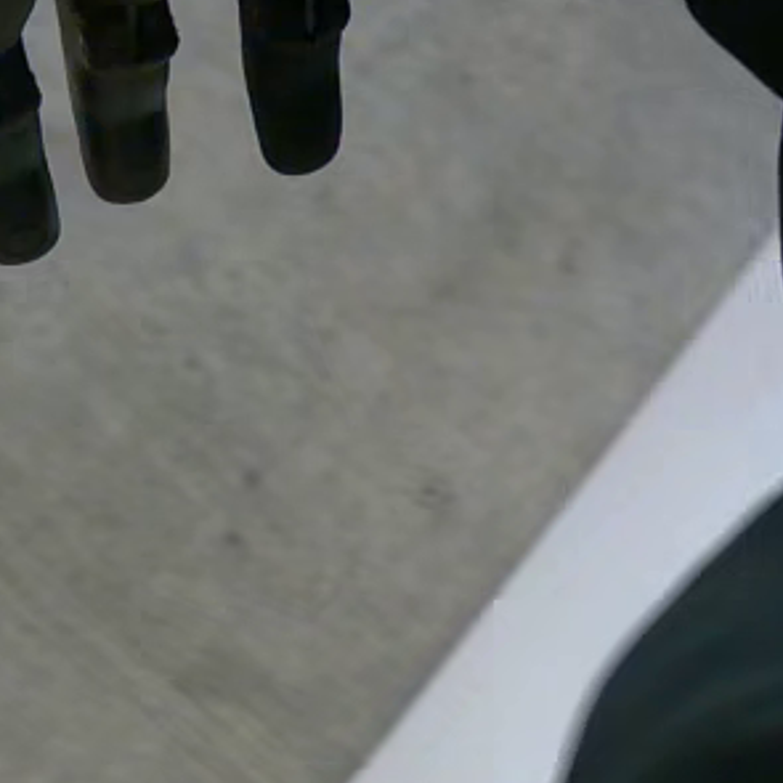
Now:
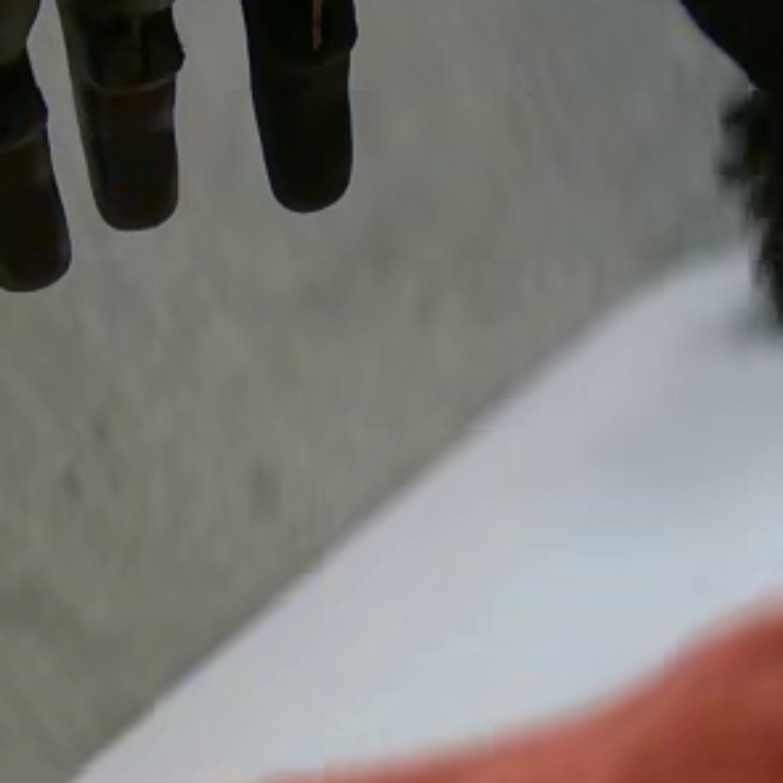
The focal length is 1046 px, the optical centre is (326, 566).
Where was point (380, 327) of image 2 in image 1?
[525, 301]
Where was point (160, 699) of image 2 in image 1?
[376, 745]
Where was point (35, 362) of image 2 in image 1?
[173, 428]
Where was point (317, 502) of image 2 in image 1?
[499, 502]
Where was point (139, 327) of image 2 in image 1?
[269, 367]
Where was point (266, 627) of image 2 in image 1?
[472, 646]
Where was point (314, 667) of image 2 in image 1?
[524, 678]
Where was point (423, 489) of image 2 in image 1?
[612, 460]
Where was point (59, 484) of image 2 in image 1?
[223, 545]
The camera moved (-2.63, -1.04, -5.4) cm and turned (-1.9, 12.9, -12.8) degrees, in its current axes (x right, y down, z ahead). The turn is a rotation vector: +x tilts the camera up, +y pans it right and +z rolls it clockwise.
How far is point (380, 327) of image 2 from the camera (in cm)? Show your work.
Same point in image 1: (525, 301)
Lens distortion: small
Without the rotation = (525, 301) rotated by (1.9, -12.9, 12.8) degrees = (346, 295)
Disparity in x = 346 - 380 = -34 px
Pixels from centre = 346 - 326 = 20 px
Depth = (focal length * move right - pixels from centre * move ahead) / disparity = (1046 * (-2.63) - 20 * (-5.4)) / (-34) = (-2750.98 - (-108)) / (-34) = -2642.98 / (-34) = 77.7 cm
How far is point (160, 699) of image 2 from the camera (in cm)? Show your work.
Same point in image 1: (376, 745)
Lens distortion: small
Without the rotation = (376, 745) rotated by (1.9, -12.9, 12.8) degrees = (103, 693)
Disparity in x = 103 - 160 = -57 px
Pixels from centre = 103 - 326 = -223 px
Depth = (focal length * move right - pixels from centre * move ahead) / disparity = (1046 * (-2.63) - (-223) * (-5.4)) / (-57) = (-2750.98 - 1204.2) / (-57) = -3955.18 / (-57) = 69.4 cm
